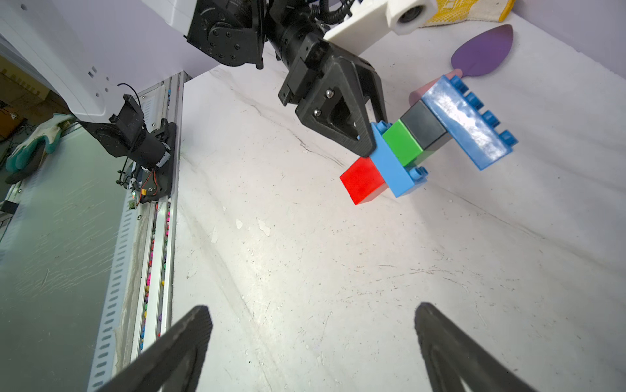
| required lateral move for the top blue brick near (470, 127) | Right |
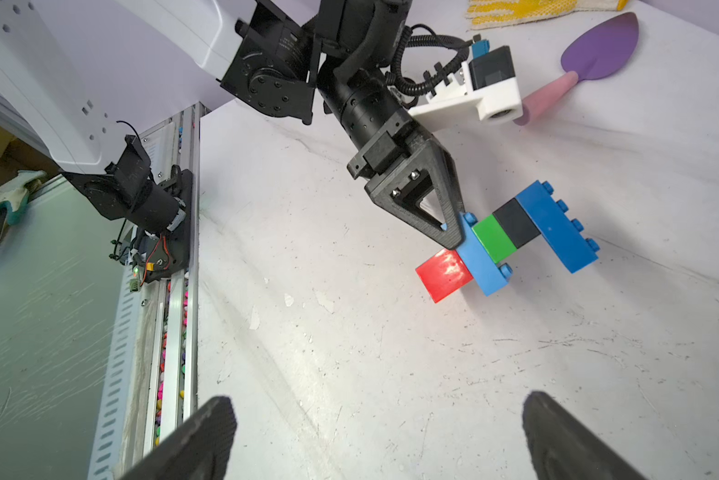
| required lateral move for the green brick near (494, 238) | Right |
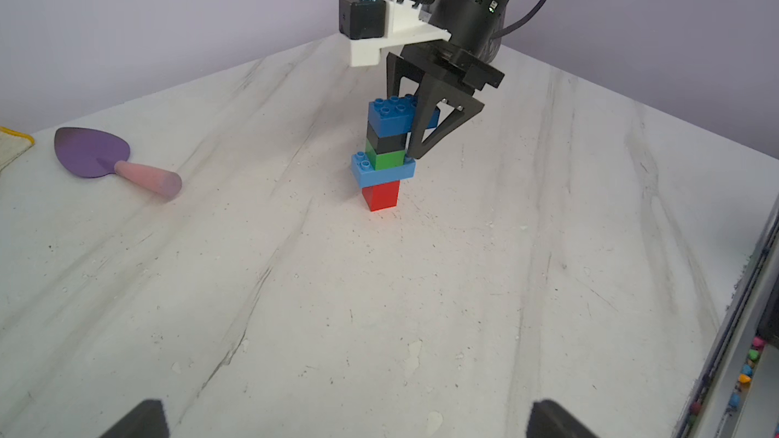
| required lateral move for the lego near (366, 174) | Right |
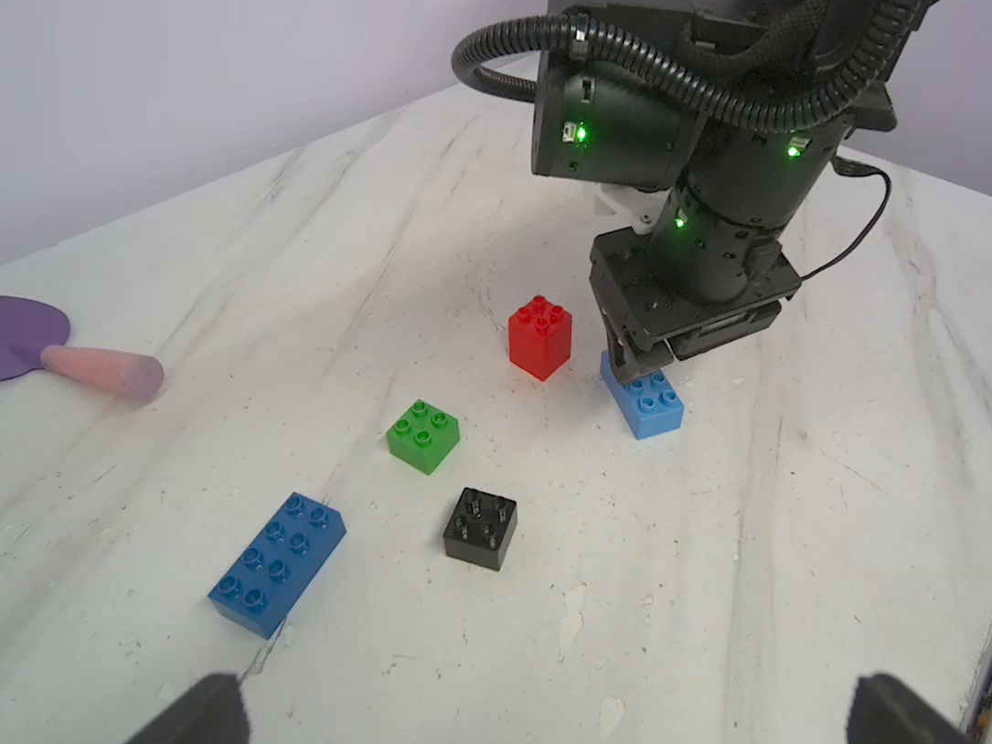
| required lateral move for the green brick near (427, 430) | Left |
